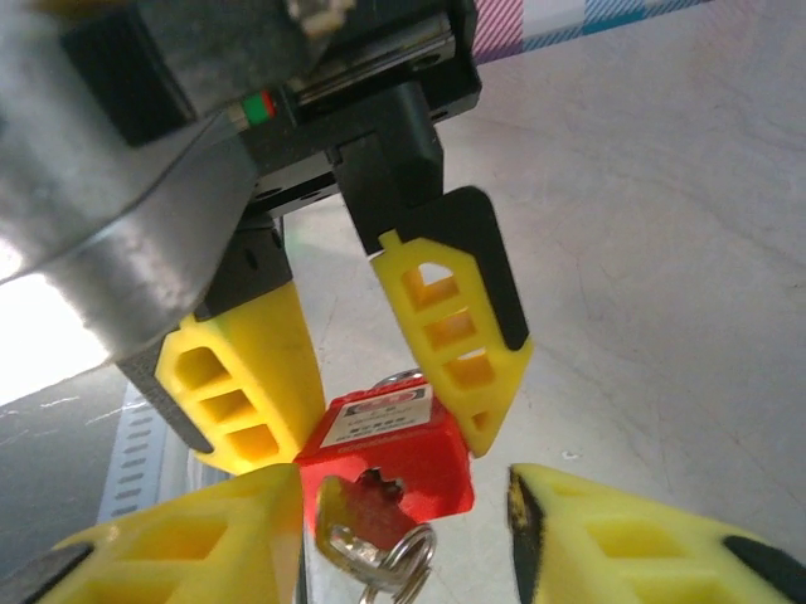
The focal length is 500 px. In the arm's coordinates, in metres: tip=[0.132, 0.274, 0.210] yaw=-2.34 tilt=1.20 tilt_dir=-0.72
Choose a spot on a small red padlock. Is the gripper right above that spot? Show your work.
Small red padlock: pixel (393, 428)
Where the gripper would land: (405, 490)
Offset right in the picture: about -0.004 m
Offset up in the picture: about 0.018 m
Picture right, in the arm's axes = (cos(yaw), sin(yaw)) = (cos(-2.34), sin(-2.34)) = (-0.696, -0.718)
Picture up, in the arm's axes = (-sin(yaw), cos(yaw)) = (0.718, -0.696)
Move = offset right * picture right + offset up * picture up = -0.004 * (-0.696, -0.718) + 0.018 * (0.718, -0.696) = (0.016, -0.010) m
Goal = tip + move = (0.132, 0.274) + (0.016, -0.010) = (0.148, 0.264) m
Distance to move = sqrt(0.016^2 + (-0.010)^2) = 0.019 m
Lined up (within 0.02 m)? 0.019 < 0.02, so yes
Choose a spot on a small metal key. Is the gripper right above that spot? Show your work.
Small metal key: pixel (368, 535)
Where the gripper would land: (405, 490)
Offset right in the picture: about -0.008 m
Offset up in the picture: about -0.006 m
Picture right, in the arm's axes = (cos(yaw), sin(yaw)) = (cos(-2.34), sin(-2.34)) = (-0.696, -0.718)
Picture up, in the arm's axes = (-sin(yaw), cos(yaw)) = (0.718, -0.696)
Move = offset right * picture right + offset up * picture up = -0.008 * (-0.696, -0.718) + (-0.006) * (0.718, -0.696) = (0.001, 0.010) m
Goal = tip + move = (0.132, 0.274) + (0.001, 0.010) = (0.133, 0.284) m
Distance to move = sqrt(0.001^2 + 0.010^2) = 0.010 m
Lined up (within 0.02 m)? 0.010 < 0.02, so yes
